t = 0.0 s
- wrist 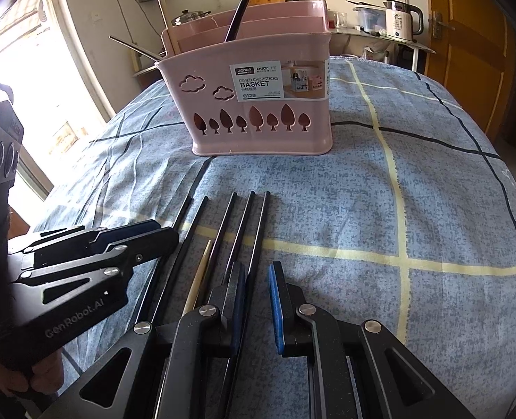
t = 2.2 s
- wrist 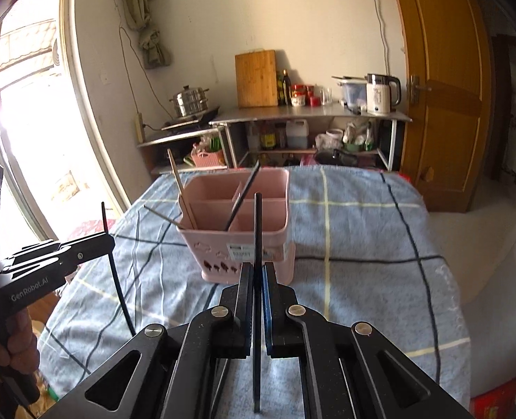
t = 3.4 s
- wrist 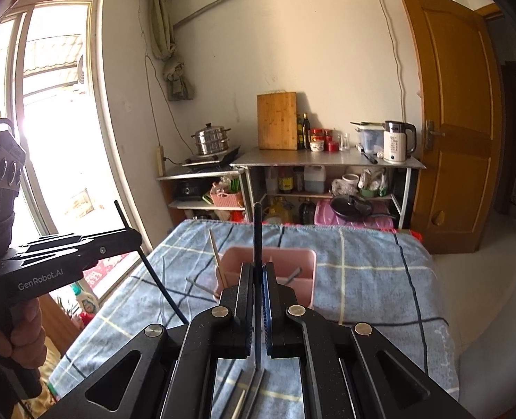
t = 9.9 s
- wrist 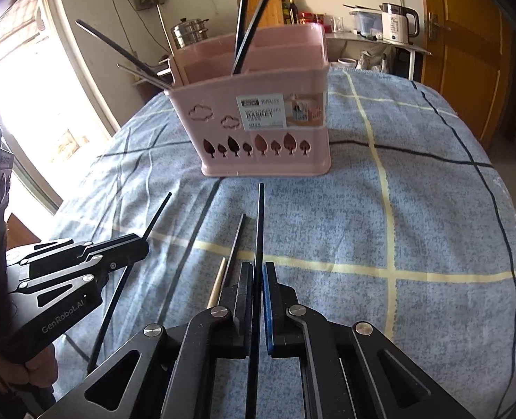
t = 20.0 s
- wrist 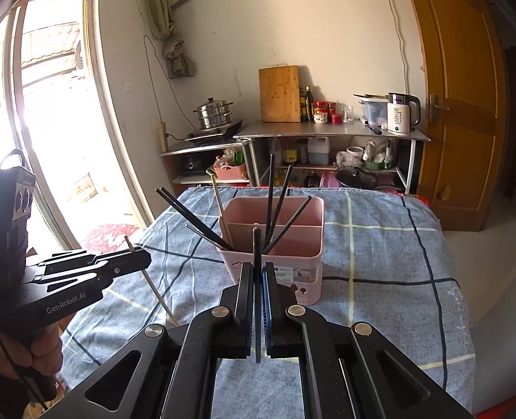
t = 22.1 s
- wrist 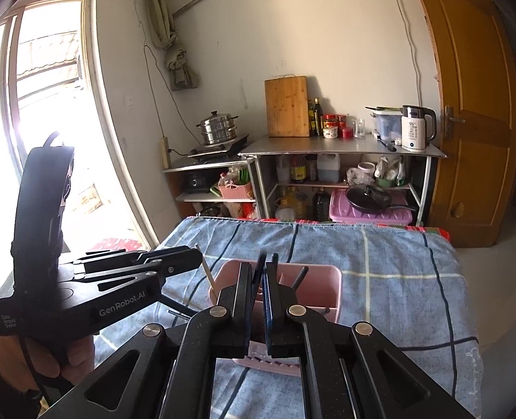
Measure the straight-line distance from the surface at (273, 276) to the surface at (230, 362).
26.1 centimeters
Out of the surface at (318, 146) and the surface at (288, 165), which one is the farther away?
the surface at (288, 165)
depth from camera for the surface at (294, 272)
25.1 centimeters
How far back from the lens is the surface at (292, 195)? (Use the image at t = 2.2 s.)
47.6 centimeters
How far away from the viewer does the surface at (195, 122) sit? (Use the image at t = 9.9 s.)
18.7 centimeters
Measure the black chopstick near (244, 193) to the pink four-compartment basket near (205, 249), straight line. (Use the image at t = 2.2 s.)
12.3 centimeters
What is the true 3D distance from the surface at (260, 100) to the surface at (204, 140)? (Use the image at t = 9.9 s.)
7.7 centimeters
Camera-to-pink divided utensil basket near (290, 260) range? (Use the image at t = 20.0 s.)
26.5 centimeters
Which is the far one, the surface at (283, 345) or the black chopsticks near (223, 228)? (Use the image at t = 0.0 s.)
the black chopsticks near (223, 228)
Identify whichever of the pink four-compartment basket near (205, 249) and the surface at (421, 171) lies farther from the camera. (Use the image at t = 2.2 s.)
the surface at (421, 171)
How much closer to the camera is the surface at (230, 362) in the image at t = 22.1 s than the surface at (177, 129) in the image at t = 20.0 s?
135.9 centimeters
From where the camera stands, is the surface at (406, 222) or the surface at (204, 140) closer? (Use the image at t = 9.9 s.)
the surface at (406, 222)
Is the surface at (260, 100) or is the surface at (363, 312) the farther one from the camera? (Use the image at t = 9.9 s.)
the surface at (260, 100)
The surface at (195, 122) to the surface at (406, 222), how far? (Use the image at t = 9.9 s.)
21.1 centimeters
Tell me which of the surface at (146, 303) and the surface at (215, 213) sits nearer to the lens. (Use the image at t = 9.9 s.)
the surface at (146, 303)
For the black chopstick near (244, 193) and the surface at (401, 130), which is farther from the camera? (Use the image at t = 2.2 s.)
the surface at (401, 130)
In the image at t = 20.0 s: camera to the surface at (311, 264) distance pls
26.0 centimeters
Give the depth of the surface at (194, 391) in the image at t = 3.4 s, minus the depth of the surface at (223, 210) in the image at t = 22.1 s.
-169.4 centimeters
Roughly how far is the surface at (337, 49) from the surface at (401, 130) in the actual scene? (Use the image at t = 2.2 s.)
71.8 centimeters
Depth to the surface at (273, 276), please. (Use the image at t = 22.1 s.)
10.5 centimeters
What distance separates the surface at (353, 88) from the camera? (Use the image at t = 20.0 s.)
124.9 centimeters
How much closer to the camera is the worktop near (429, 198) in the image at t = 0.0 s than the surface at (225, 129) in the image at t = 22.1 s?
122.9 centimeters
